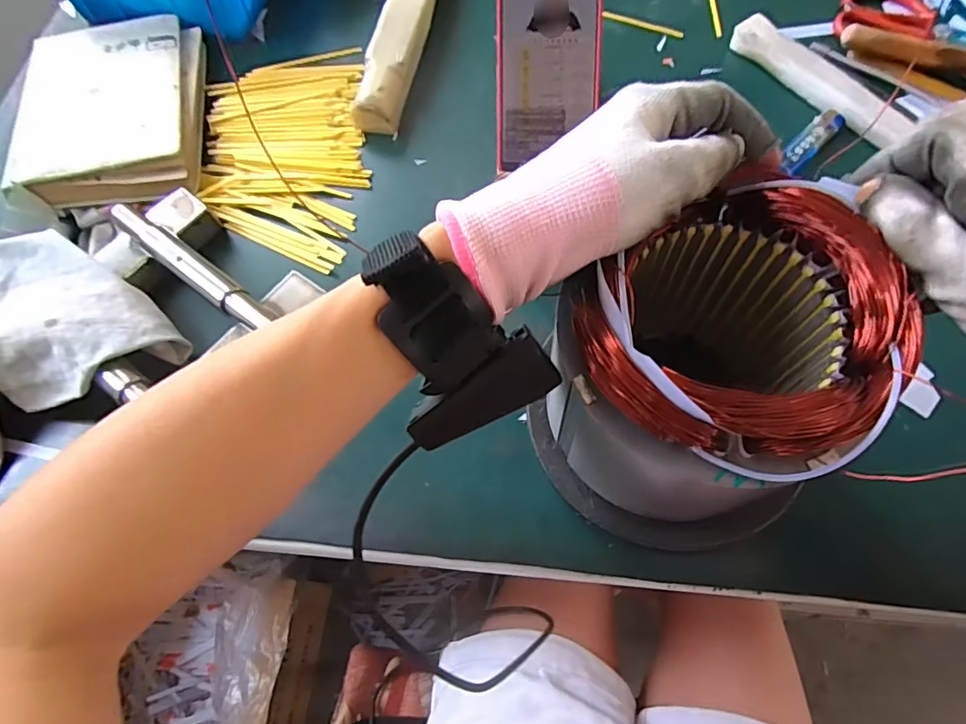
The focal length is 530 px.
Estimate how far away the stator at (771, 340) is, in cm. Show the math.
Edge pixels: (546, 476), (904, 269)
Actual size ≈ 22.8 cm
Size in pixels = sqrt((904 - 546)^2 + (476 - 269)^2) = 414 px
Depth = focal length * actual size / size in pixels = 530 * 22.8 / 414 = 29.2 cm
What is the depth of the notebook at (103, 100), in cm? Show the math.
Edge pixels: (16, 112), (203, 112)
Actual size ≈ 17.3 cm
Size in pixels = 203 - 16 = 187 px
Depth = focal length * actual size / size in pixels = 530 * 17.3 / 187 = 49.0 cm
